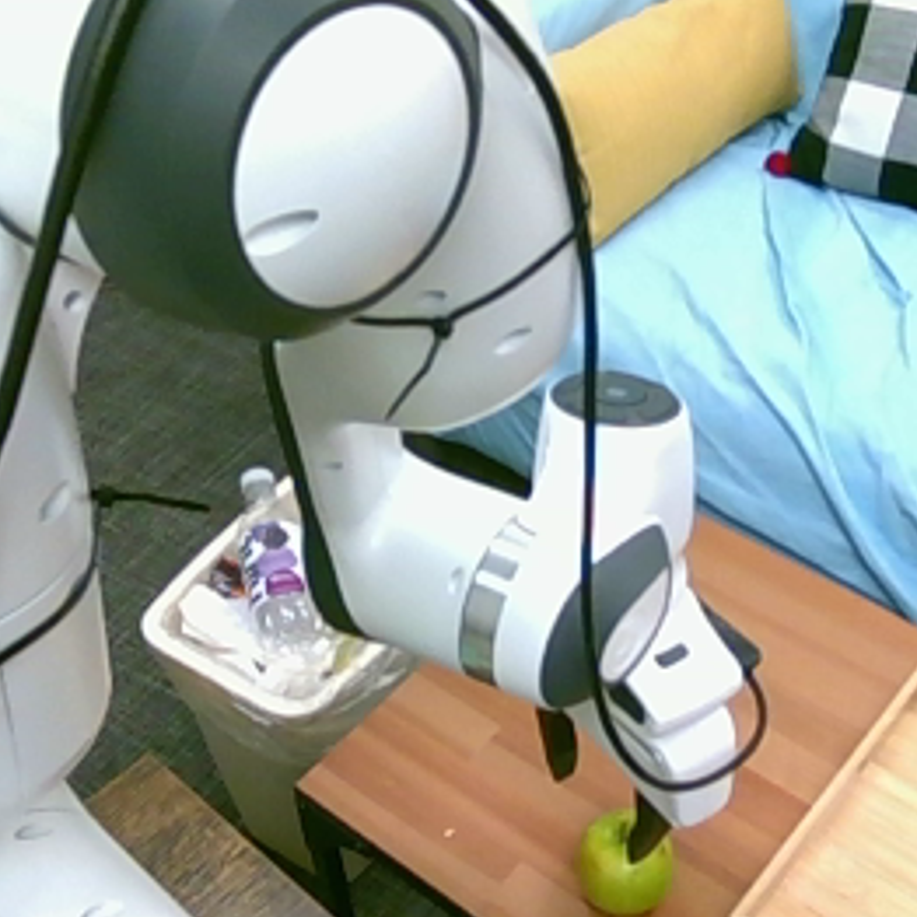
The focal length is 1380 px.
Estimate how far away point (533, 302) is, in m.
0.484
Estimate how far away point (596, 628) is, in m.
0.662
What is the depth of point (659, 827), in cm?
88.2
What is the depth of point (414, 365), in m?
0.491
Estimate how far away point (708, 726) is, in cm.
78.0
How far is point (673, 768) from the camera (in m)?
0.774
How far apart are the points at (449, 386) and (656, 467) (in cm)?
22.3
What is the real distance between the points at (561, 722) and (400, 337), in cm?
49.0
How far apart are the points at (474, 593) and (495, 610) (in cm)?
1.4
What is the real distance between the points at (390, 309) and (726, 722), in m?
0.392
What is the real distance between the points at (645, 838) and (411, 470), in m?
0.314
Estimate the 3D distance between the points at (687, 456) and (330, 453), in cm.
20.0
